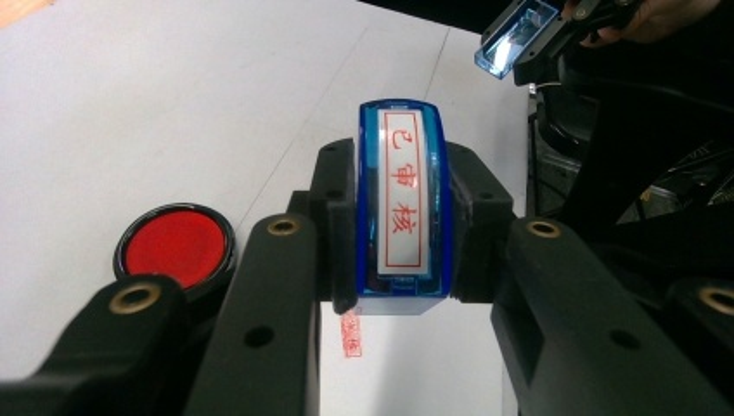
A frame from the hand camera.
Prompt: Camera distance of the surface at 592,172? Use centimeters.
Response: Around 40.3 cm.

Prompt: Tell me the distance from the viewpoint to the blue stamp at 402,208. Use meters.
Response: Around 0.096 m.

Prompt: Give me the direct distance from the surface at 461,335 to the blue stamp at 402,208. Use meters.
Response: Around 0.167 m.

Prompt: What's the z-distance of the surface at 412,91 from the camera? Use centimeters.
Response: Around 38.0 cm.

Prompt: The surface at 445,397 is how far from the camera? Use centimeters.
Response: Around 21.1 cm.

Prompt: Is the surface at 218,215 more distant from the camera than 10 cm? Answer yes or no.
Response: Yes.

